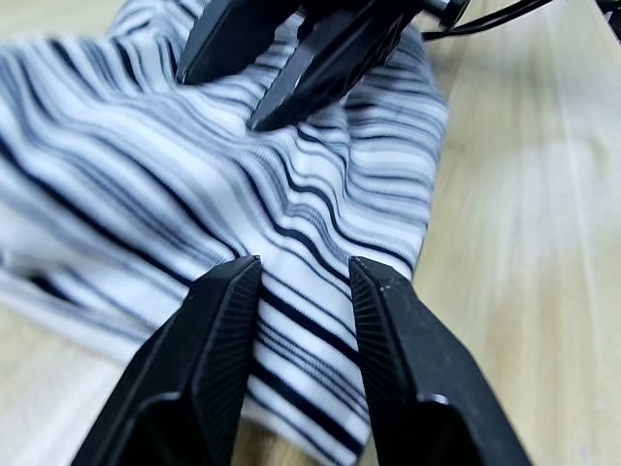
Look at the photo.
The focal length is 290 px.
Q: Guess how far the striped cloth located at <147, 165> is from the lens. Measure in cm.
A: ~8.9 cm
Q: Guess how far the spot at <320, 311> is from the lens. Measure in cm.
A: ~9.6 cm
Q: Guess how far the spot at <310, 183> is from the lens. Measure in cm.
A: ~12.1 cm
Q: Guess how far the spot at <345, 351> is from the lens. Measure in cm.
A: ~9.0 cm
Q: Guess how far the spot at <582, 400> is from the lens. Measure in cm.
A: ~10.3 cm
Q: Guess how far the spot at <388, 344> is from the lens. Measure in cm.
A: ~6.1 cm
